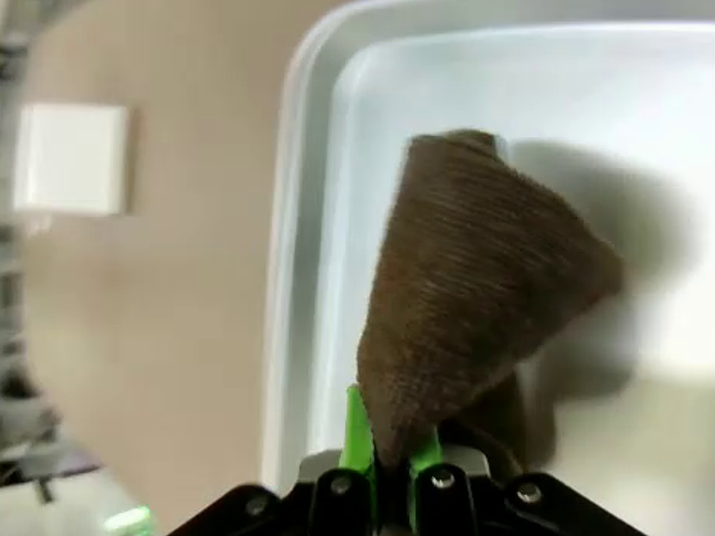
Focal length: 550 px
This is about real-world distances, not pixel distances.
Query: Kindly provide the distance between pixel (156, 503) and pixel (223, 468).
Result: about 16.3cm
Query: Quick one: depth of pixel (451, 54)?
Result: about 26.4cm
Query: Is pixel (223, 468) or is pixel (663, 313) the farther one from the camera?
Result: pixel (223, 468)
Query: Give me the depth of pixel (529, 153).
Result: about 24.1cm
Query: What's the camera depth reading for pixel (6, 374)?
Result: about 195.5cm
